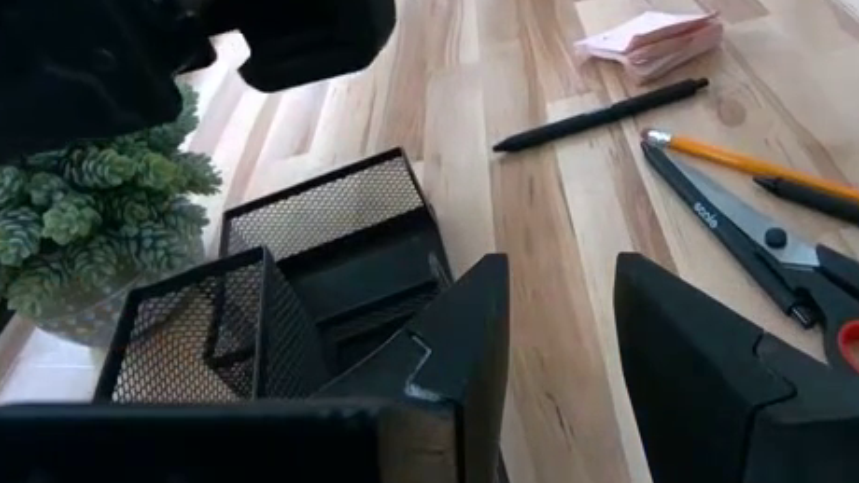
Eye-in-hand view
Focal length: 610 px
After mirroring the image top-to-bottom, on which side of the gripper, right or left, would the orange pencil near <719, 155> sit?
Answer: right
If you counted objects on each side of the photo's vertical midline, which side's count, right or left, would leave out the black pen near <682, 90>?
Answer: left
